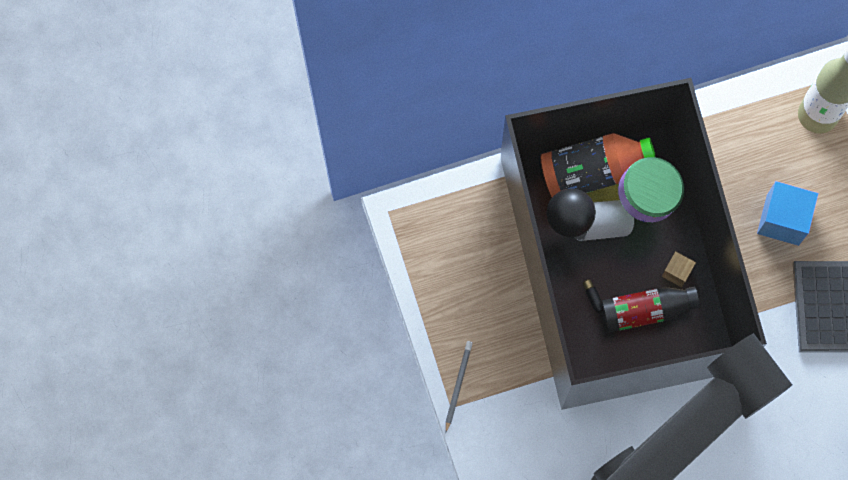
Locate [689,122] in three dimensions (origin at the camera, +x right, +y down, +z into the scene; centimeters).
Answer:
(36.8, -16.3, 217.8)

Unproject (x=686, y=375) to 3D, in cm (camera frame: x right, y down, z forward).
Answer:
(35.6, 18.4, 213.1)

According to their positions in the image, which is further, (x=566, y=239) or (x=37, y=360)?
(x=37, y=360)

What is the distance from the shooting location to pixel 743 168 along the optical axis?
2281mm

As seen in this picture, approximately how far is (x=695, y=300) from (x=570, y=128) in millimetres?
297

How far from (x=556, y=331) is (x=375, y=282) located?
37.49 inches

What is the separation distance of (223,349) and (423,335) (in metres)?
0.816

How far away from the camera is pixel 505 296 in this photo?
222.8 centimetres

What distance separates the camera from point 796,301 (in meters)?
2.213

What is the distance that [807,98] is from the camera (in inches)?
88.34

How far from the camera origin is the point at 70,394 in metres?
2.912

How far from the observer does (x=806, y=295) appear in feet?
7.244

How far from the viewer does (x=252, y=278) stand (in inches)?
117.09

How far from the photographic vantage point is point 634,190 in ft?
6.985

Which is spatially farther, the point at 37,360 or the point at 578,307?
the point at 37,360

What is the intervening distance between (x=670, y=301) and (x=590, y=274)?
0.131m

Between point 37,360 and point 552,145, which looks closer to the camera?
point 552,145

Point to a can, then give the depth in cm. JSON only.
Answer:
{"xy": [651, 189], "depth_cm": 213.4}
